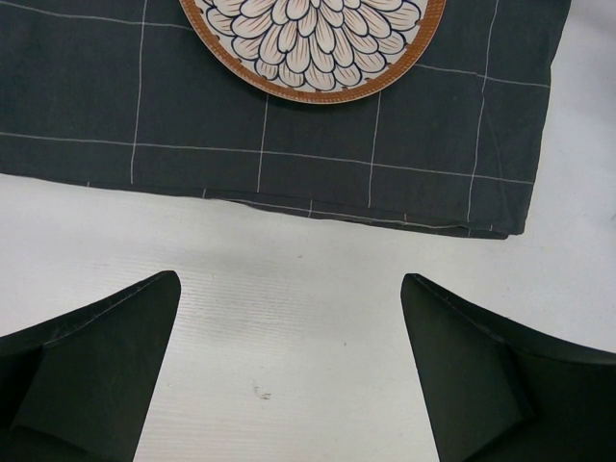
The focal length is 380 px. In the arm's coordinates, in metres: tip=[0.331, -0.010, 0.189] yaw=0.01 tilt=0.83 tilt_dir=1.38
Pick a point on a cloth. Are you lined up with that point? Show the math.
Cloth: at (118, 101)
Spot straight below the gripper: (253, 241)
Gap right in the picture ≈ -0.102 m
Gap up in the picture ≈ 0.107 m
Picture right, in the arm's axes = (cos(yaw), sin(yaw)) = (cos(0.01), sin(0.01)) = (1.000, 0.010)
Picture up, in the arm's axes = (-sin(yaw), cos(yaw)) = (-0.010, 1.000)
Move = gap right × picture right + gap up × picture up = -0.102 × (1.000, 0.010) + 0.107 × (-0.010, 1.000) = (-0.103, 0.106) m
Goal = tip + move = (0.331, -0.010) + (-0.103, 0.106) = (0.228, 0.096) m
Distance to move = √((-0.103)² + 0.106²) = 0.148 m
Lined up (within 0.02 m)? 0.148 ≥ 0.02, so no
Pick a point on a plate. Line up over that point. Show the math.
Plate: at (318, 52)
Spot straight below the gripper: (253, 241)
Gap right in the picture ≈ 0.050 m
Gap up in the picture ≈ 0.152 m
Picture right, in the arm's axes = (cos(yaw), sin(yaw)) = (cos(0.01), sin(0.01)) = (1.000, 0.010)
Picture up, in the arm's axes = (-sin(yaw), cos(yaw)) = (-0.010, 1.000)
Move = gap right × picture right + gap up × picture up = 0.050 × (1.000, 0.010) + 0.152 × (-0.010, 1.000) = (0.048, 0.152) m
Goal = tip + move = (0.331, -0.010) + (0.048, 0.152) = (0.379, 0.142) m
Distance to move = √(0.048² + 0.152²) = 0.159 m
Already lined up (within 0.02 m)? 0.159 ≥ 0.02, so no
